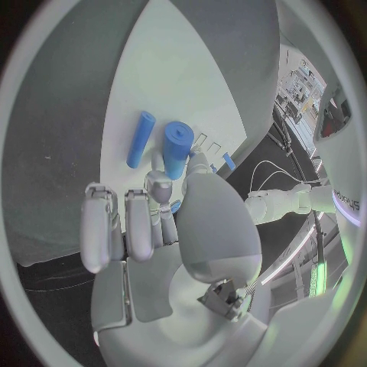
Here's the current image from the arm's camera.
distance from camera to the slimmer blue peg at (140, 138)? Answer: Around 8.8 centimetres.
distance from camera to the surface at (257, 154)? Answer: Around 60.2 centimetres.
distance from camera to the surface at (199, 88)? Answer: Around 9.7 centimetres.
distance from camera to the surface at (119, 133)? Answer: Around 8.5 centimetres.
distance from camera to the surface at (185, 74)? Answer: Around 7.8 centimetres.
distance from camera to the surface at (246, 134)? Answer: Around 29.4 centimetres.
